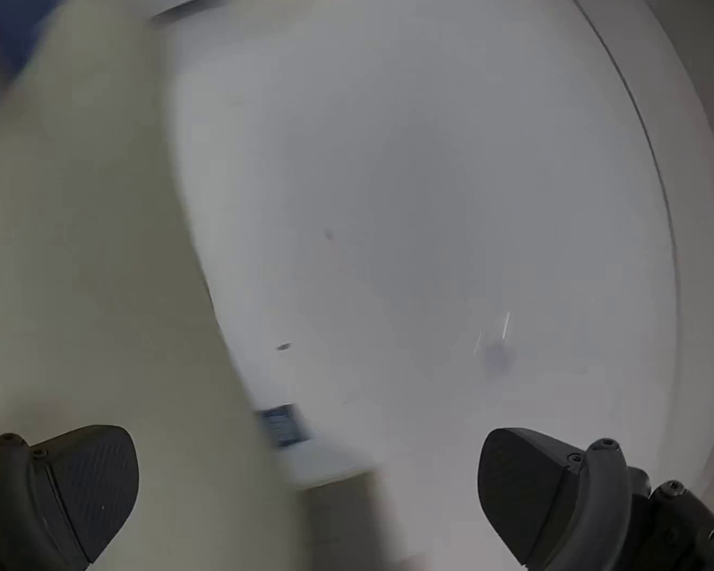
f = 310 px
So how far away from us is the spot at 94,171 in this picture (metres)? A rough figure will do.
The depth is 0.45 m.

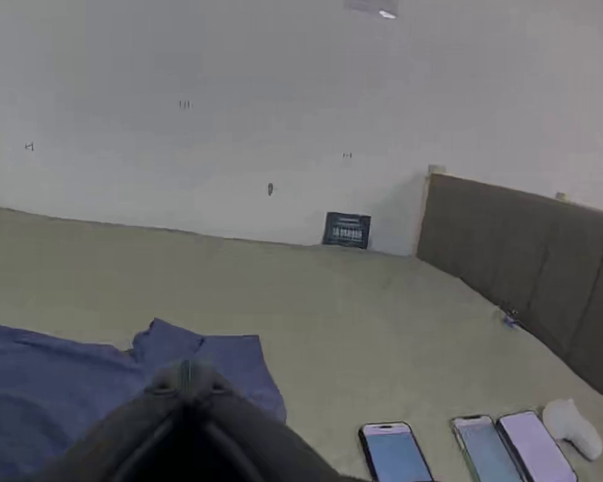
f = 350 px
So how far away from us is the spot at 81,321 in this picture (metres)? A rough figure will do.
The depth is 0.50 m.

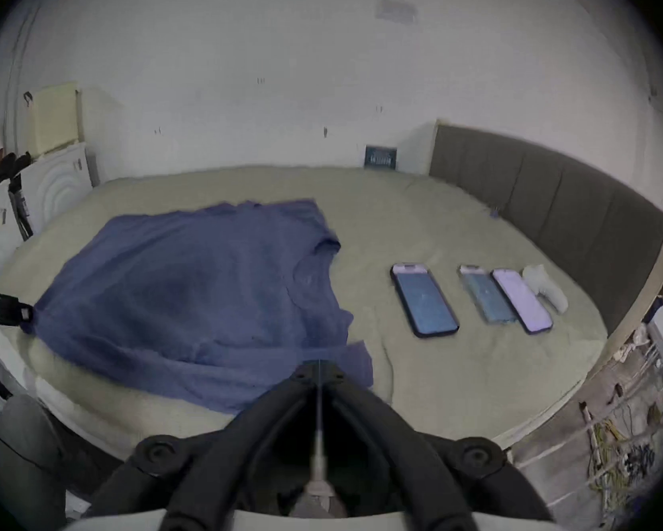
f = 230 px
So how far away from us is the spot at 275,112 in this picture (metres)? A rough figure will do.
The depth is 0.95 m.

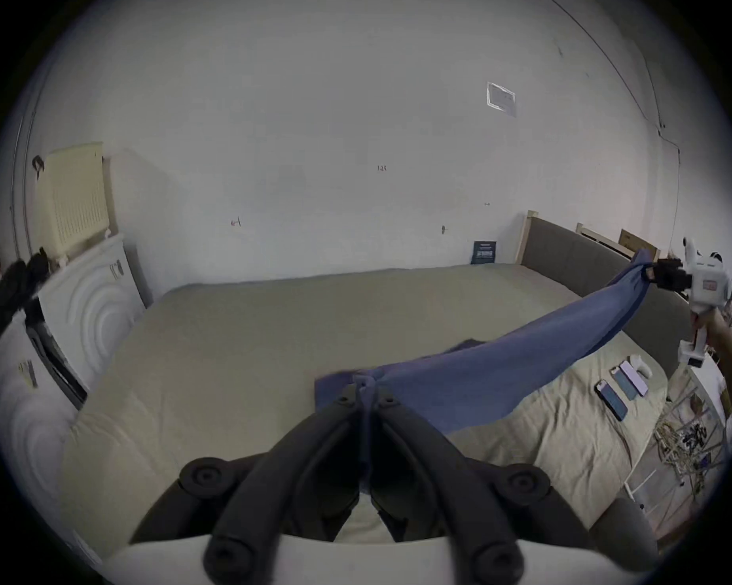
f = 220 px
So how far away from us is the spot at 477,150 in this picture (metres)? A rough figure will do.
The depth is 0.89 m.

